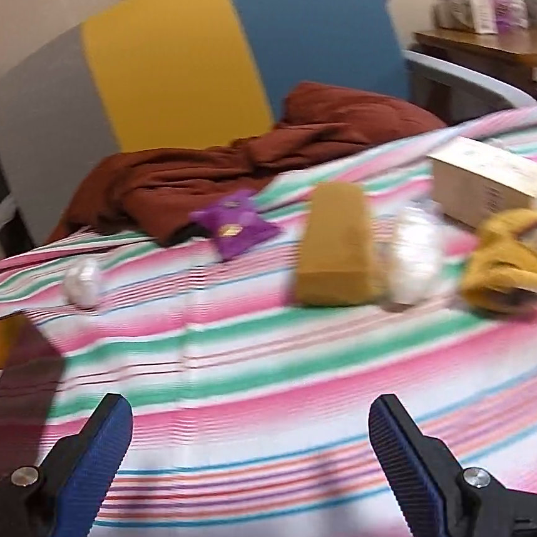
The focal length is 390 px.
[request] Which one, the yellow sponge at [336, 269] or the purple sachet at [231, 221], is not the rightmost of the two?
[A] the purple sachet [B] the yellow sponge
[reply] [A]
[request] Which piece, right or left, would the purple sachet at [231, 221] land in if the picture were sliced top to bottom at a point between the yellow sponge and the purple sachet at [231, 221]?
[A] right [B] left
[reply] [B]
